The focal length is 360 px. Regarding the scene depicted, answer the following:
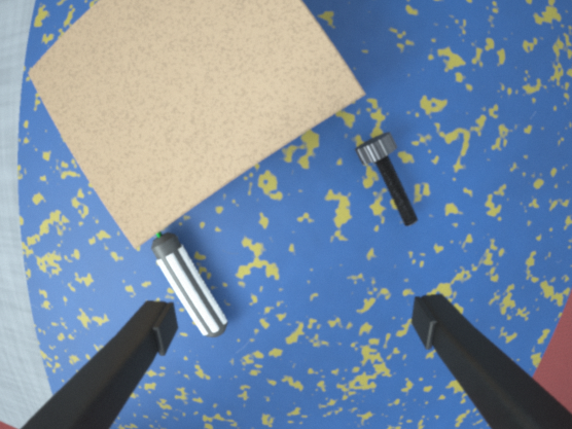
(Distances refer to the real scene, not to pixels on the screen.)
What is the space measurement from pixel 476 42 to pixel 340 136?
93 mm

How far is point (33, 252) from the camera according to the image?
0.197 m

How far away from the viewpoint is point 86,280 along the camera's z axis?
19.9 centimetres

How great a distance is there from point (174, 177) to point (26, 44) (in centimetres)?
15.8

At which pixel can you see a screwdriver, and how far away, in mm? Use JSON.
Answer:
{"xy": [188, 284], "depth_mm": 179}

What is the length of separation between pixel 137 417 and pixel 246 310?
0.139m

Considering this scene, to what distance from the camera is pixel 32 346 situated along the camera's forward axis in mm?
221

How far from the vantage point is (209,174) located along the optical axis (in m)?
0.129

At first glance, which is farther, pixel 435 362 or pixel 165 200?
pixel 435 362

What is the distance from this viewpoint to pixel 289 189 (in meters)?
0.181

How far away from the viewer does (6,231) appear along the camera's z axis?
198 mm

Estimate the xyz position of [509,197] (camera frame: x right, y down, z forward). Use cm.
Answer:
(12.8, -1.0, 17.7)

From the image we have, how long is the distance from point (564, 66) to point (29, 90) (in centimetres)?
32.4

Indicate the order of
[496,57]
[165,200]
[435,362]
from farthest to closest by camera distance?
[435,362]
[496,57]
[165,200]

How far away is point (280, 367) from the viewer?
0.685 feet

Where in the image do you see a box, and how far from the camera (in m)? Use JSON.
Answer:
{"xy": [188, 79], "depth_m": 0.120}

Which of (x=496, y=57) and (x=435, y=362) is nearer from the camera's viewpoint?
(x=496, y=57)

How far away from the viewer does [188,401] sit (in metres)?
0.220

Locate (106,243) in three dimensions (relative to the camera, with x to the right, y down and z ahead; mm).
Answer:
(-106, 17, 193)

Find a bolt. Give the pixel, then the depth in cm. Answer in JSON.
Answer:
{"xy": [388, 172], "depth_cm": 16.4}
